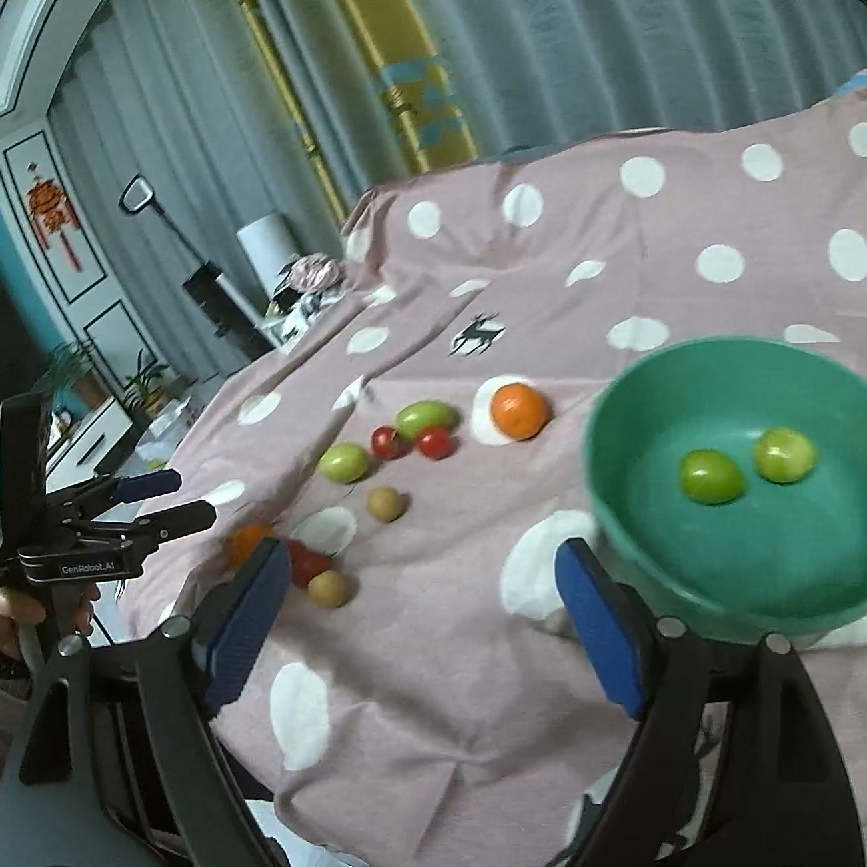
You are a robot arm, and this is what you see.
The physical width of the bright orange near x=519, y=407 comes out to 2 in.
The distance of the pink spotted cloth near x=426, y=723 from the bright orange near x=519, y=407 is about 9 in.
